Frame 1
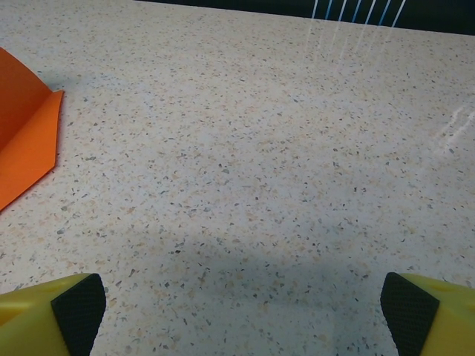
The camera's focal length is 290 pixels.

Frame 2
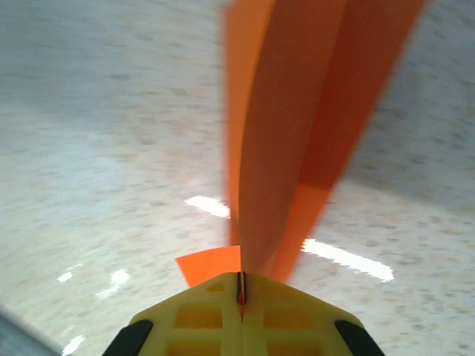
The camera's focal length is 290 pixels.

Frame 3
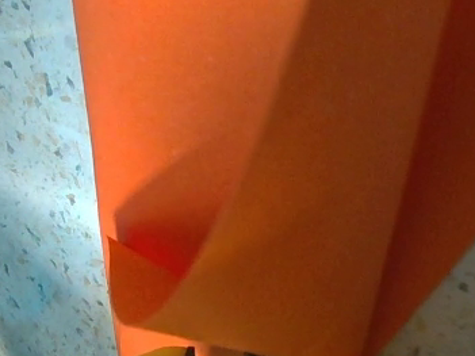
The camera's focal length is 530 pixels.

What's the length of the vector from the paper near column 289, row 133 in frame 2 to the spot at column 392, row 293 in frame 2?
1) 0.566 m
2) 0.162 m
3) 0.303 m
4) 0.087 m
4
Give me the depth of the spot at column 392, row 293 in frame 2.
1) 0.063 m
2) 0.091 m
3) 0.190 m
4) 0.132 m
4
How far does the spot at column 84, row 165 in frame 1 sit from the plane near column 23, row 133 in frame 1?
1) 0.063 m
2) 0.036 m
1
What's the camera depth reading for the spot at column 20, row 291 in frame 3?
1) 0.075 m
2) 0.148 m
2
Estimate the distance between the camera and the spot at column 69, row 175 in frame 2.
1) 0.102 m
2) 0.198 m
2
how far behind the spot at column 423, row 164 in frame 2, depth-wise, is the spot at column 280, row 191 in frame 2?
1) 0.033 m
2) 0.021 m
2
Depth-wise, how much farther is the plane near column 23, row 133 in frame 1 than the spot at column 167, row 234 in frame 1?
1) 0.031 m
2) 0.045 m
2
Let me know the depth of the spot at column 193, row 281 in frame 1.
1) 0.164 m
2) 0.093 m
1
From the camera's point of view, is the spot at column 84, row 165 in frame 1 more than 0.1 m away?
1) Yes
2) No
1
